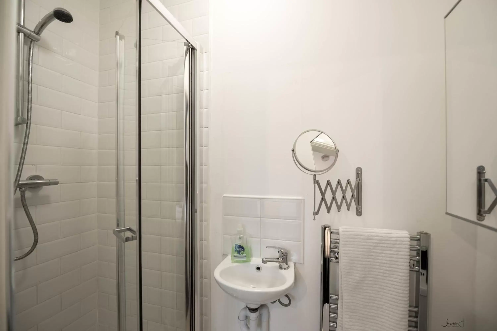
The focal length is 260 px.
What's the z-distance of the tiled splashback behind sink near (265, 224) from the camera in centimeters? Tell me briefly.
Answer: It's about 124.0 cm away.
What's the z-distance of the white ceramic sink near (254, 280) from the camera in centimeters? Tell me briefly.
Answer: It's about 119.4 cm away.
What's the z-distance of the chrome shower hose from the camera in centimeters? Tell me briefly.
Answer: It's about 111.1 cm away.
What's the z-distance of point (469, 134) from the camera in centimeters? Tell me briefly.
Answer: It's about 95.4 cm away.
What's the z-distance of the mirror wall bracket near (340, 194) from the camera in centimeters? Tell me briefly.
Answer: It's about 117.2 cm away.
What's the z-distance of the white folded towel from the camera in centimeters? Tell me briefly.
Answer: It's about 105.8 cm away.
